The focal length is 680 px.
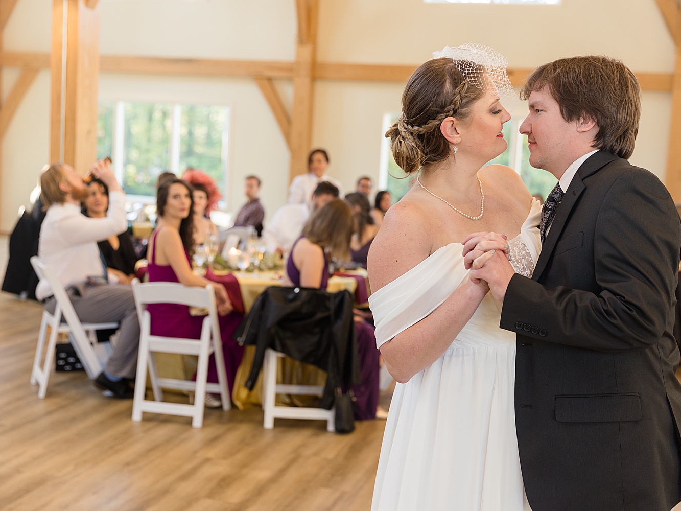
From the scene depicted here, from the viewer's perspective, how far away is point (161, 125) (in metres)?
12.3

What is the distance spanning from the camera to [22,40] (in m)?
13.0

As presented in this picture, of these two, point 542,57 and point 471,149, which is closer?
point 471,149

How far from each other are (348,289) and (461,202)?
118 inches

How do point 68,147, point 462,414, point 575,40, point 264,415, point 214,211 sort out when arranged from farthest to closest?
point 214,211 > point 575,40 > point 68,147 > point 264,415 > point 462,414

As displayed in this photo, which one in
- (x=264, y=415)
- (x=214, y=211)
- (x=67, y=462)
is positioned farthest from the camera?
(x=214, y=211)

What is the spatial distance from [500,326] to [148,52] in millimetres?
11834

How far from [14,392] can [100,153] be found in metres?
8.86

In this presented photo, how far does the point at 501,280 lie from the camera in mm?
1322

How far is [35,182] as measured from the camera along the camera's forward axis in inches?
516

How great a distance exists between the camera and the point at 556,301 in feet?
4.16

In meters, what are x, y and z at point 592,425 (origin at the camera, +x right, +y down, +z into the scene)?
(0.49, 0.33, 1.33)

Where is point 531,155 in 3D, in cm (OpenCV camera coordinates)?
(44, -23, 158)

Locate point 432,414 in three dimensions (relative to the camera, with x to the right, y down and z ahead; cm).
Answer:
(21, 37, 158)

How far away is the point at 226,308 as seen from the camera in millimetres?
4394

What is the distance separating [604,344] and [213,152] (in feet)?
37.5

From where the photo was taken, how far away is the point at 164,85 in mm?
12040

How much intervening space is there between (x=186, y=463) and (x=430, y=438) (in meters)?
2.33

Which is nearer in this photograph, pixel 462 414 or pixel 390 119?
pixel 462 414

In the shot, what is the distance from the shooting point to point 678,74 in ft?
32.1

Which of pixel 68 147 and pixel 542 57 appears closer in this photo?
pixel 68 147

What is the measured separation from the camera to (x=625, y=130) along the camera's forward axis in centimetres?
140

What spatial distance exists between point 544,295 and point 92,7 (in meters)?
6.42
